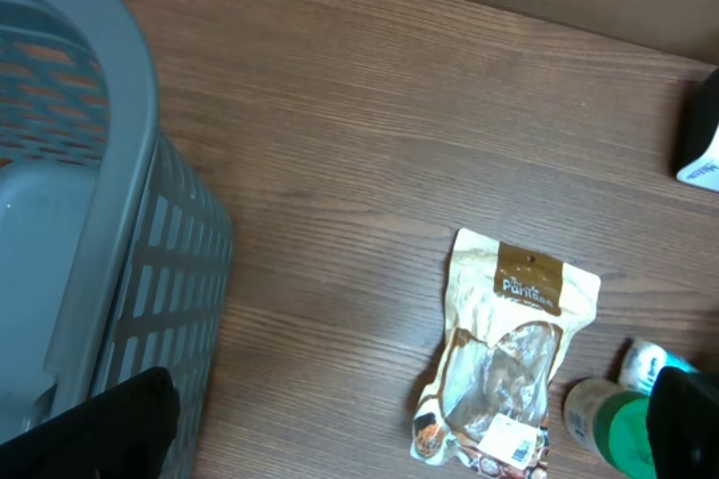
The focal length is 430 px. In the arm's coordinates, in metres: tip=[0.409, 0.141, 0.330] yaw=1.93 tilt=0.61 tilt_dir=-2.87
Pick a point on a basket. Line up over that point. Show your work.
Basket: pixel (55, 212)
Going straight down, the gripper lands at: (368, 325)
Error right in the image ≈ -0.299 m
Error up in the image ≈ 0.104 m
Image right, in the arm's axes = (cos(yaw), sin(yaw)) = (cos(1.93), sin(1.93)) = (-0.352, 0.936)
Image up, in the arm's axes = (-sin(yaw), cos(yaw)) = (-0.936, -0.352)
Move = error right × image right + error up × image up = -0.299 × (-0.352, 0.936) + 0.104 × (-0.936, -0.352) = (0.008, -0.316) m
Target = tip + move = (0.409, 0.141) + (0.008, -0.316) = (0.417, -0.175) m
Length of the move = √(0.008² + (-0.316)²) = 0.316 m
Lined up to begin with (within 0.02 m)? 0.316 ≥ 0.02, so no
